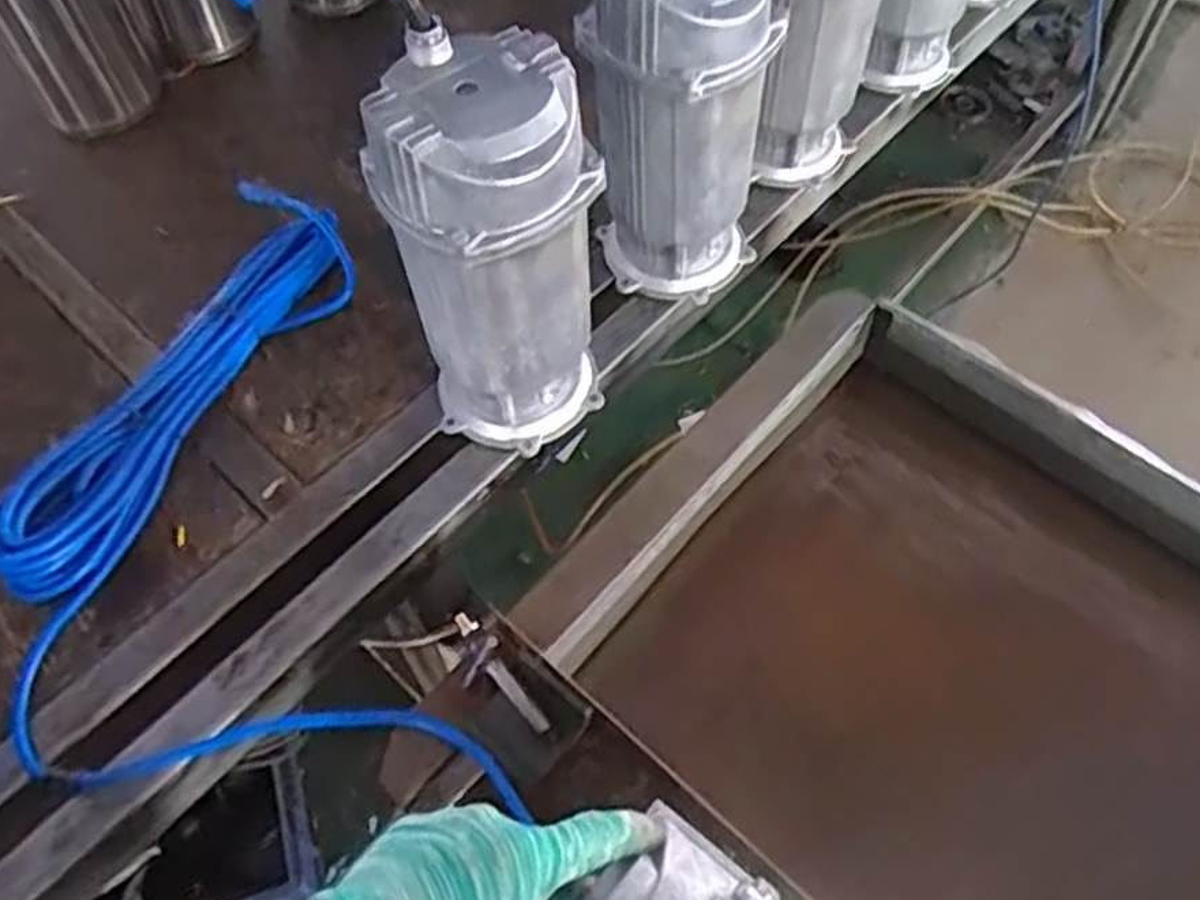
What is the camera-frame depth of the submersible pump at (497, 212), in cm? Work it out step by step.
Opposite edges: (435, 22), (561, 438)
Physical span across the view ≈ 30.1 cm
Span in pixels = √((561 - 435)² + (438 - 22)²) = 435 px
Focal length ≈ 940 px
Depth = focal length · physical span / span in pixels = 940 · 30.1 / 435 = 65.0 cm
